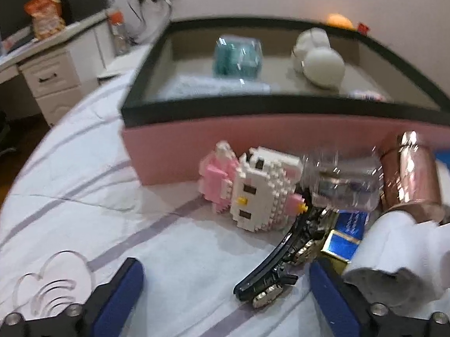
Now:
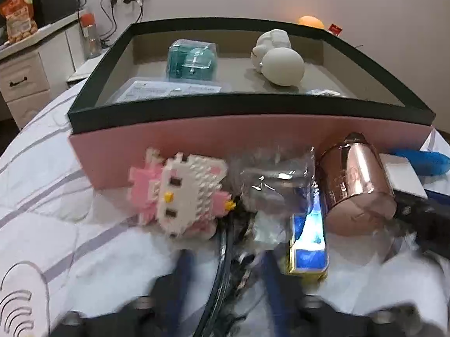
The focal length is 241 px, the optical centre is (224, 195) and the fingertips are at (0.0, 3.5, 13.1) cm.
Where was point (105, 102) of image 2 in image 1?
[152, 97]
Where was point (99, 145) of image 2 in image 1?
[151, 140]
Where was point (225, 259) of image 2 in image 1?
[280, 251]
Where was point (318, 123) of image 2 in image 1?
[368, 125]
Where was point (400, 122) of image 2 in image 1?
[439, 126]
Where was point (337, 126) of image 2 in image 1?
[386, 128]
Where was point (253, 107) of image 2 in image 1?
[309, 108]
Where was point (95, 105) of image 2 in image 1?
[146, 101]
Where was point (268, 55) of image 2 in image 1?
[310, 56]
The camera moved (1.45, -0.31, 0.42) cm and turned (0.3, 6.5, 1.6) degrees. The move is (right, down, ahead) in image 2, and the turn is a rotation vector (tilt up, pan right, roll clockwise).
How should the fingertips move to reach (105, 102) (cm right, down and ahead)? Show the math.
In image 1: (152, 97)
Lens distortion: too large to triangulate
Depth by eye ~ 15.6 cm
Right of the camera ~ -8.9 cm
Down from the camera ~ -7.0 cm
From the fingertips = (right, down, depth) - fingertips = (-8.9, -7.0, 15.6) - (0.0, 3.5, 13.1) = (-8.9, -10.5, 2.5) cm
Is that point where the fingertips would close? no
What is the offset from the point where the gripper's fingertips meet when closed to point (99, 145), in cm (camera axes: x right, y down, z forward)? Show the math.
In image 1: (151, 140)
Lens distortion: too large to triangulate
Depth by eye ~ 12.3 cm
Right of the camera ~ -7.1 cm
Down from the camera ~ -2.8 cm
From the fingertips = (right, down, depth) - fingertips = (-7.1, -2.8, 12.3) - (0.0, 3.5, 13.1) = (-7.1, -6.3, -0.8) cm
Is that point where the fingertips would close? no
